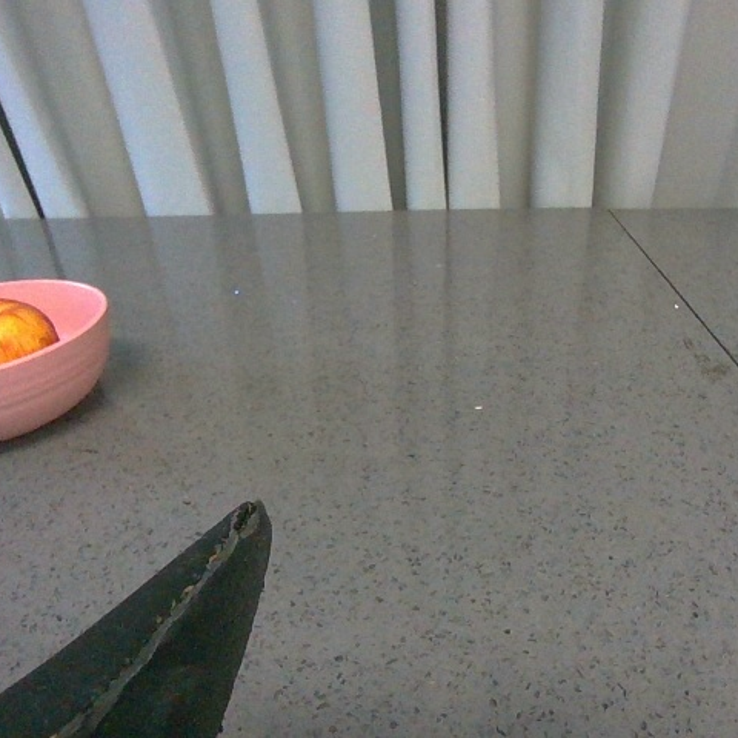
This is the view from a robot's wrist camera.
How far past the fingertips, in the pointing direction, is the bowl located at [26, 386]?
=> About 0.177 meters.
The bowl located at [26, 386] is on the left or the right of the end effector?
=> Left.
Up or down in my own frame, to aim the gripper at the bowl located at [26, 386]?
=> Down.
